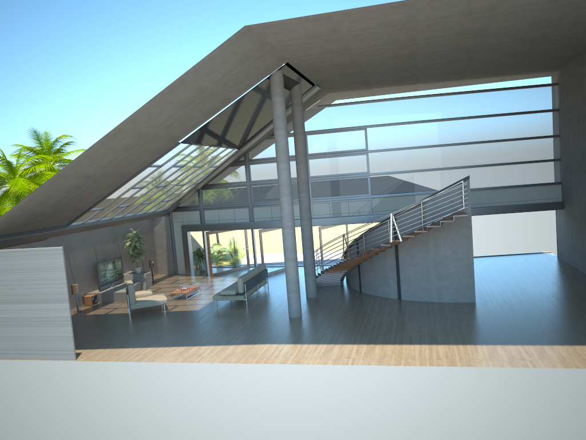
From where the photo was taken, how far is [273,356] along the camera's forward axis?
1145 centimetres

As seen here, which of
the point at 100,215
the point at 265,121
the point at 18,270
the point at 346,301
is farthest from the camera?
the point at 265,121

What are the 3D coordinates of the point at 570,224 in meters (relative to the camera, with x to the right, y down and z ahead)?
(10.07, 0.18, 18.39)

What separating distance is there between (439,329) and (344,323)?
8.02ft

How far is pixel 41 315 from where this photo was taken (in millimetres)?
12341

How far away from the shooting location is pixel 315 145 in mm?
20250

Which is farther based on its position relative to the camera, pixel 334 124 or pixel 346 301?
pixel 334 124

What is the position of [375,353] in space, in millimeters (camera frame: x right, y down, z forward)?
(1812, 2916, 11123)

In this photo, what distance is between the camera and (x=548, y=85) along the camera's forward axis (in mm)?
19011

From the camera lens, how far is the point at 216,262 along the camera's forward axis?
22.0m

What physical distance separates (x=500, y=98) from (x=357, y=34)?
992 centimetres

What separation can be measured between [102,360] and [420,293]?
8928 millimetres

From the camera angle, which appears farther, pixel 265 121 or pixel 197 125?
pixel 265 121

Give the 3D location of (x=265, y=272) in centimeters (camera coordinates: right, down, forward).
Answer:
(-100, 192, 1837)

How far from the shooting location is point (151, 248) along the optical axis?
23143 mm

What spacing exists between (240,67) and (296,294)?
634 cm

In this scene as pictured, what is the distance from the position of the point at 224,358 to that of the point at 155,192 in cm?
872

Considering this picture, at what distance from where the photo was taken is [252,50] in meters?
11.8

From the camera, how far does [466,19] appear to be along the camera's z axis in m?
11.1

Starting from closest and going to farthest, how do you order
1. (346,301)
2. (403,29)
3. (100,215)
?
(403,29)
(346,301)
(100,215)

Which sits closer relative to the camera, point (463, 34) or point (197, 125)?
point (463, 34)

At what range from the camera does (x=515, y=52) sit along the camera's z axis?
15055 millimetres

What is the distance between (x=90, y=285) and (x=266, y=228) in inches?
278
